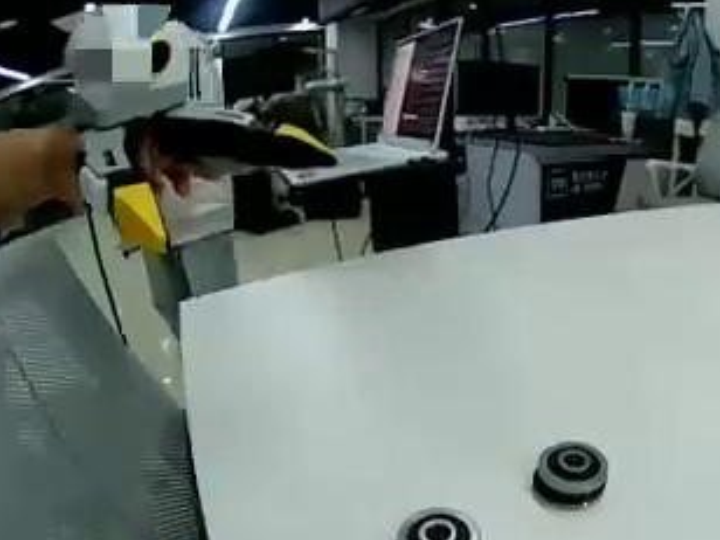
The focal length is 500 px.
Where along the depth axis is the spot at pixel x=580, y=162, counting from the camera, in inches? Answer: 82.2in
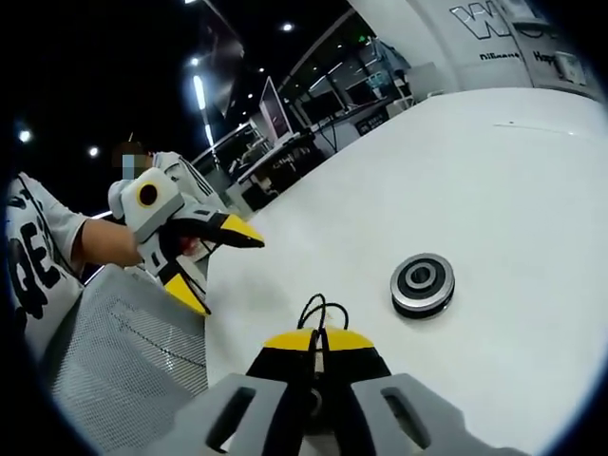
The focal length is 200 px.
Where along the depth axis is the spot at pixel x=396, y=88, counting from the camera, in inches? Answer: 68.2in
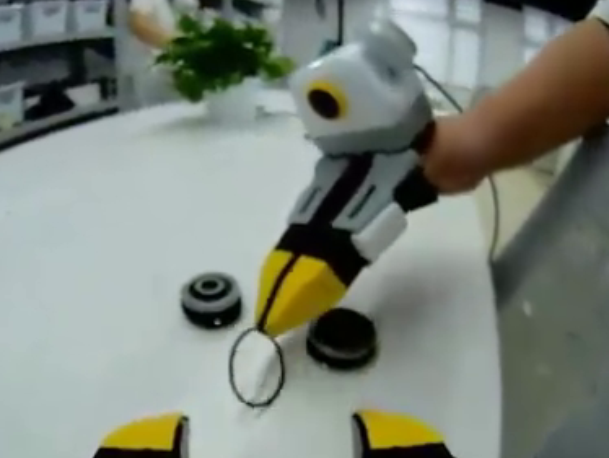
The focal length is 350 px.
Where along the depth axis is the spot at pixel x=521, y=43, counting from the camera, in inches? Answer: 144.8in
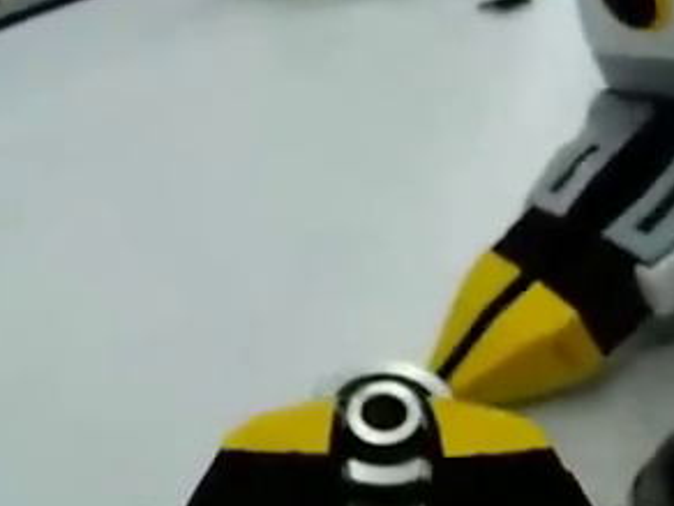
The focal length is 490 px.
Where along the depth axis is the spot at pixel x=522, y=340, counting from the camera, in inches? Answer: 5.0in
